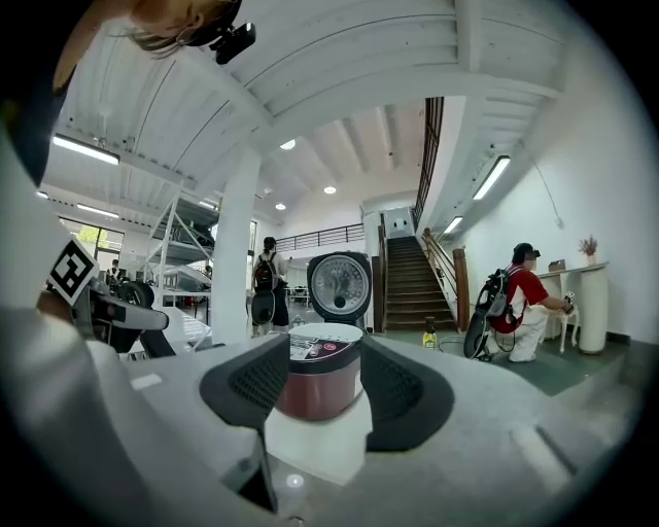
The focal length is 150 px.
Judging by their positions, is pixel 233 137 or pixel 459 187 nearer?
pixel 233 137

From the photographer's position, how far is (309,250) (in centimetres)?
710.7

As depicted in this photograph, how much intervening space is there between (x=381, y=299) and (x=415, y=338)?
80.5 centimetres

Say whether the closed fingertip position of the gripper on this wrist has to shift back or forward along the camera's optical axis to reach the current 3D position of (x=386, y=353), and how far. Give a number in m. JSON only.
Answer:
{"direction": "back", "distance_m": 0.039}

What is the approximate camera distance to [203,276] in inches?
49.81

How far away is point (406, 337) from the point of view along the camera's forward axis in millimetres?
2011

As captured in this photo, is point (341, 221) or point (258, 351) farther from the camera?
point (341, 221)

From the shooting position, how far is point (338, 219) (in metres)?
6.69

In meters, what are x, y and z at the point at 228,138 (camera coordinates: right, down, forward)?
(-1.246, -1.523, 1.485)

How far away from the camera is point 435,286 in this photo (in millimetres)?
2868

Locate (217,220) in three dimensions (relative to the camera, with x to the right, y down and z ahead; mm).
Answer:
(-1196, -411, 1491)

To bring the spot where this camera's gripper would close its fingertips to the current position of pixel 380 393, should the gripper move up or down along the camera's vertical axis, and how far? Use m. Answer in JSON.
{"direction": "down", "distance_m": 0.022}

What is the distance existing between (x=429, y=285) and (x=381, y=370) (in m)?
3.66

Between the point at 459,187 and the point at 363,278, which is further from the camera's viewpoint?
the point at 459,187

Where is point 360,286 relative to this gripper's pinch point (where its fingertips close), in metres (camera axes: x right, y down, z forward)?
(0.138, 0.055, 0.463)

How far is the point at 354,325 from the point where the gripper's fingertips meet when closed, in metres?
0.50

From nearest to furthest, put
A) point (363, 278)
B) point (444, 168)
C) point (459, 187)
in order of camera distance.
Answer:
point (363, 278) < point (444, 168) < point (459, 187)

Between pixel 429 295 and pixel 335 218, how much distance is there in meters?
5.03

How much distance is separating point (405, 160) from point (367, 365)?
22.685 feet

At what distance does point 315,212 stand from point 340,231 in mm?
1564

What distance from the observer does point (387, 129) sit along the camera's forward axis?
153.34 inches

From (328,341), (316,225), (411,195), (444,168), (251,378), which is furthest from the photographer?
(316,225)

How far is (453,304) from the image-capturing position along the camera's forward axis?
227.7cm

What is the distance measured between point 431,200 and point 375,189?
3497 mm

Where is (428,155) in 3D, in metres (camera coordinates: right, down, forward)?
(2.189, -2.176, 2.595)

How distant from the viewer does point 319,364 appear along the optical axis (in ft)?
0.81

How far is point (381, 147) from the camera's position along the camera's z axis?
15.391 feet
